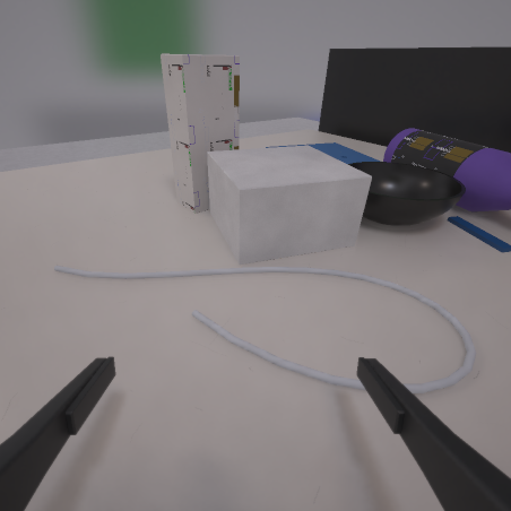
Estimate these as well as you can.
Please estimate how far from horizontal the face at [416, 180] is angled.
65 deg.

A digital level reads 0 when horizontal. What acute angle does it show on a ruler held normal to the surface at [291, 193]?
0 deg.

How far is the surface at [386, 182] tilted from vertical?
36 deg.

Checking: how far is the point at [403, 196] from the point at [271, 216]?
19 cm.

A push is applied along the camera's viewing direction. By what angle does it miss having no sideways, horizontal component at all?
58 deg.

